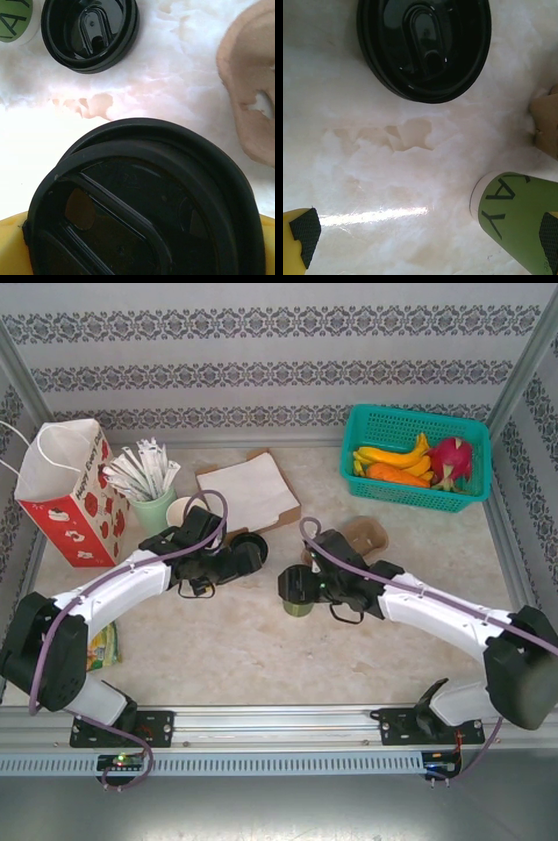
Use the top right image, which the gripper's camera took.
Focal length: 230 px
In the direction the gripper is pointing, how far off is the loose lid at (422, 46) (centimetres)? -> 9.3 centimetres
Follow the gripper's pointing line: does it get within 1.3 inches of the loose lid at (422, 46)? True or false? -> false
